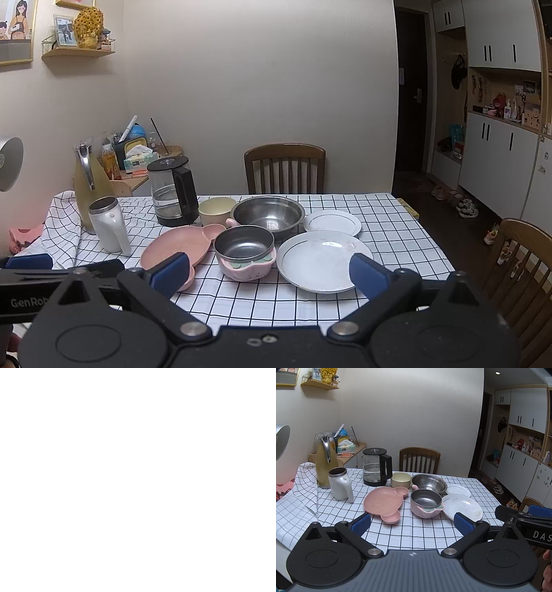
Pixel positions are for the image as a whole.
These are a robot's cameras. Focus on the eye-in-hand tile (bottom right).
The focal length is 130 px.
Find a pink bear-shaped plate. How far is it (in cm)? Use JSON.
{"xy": [384, 503], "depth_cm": 54.5}
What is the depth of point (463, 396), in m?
1.118
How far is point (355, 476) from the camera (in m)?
0.731
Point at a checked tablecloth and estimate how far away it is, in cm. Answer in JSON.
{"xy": [417, 533], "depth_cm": 42.3}
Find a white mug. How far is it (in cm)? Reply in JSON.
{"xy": [341, 484], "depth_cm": 46.9}
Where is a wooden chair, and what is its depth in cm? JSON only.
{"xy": [419, 460], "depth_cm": 146.4}
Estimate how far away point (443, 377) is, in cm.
101.0
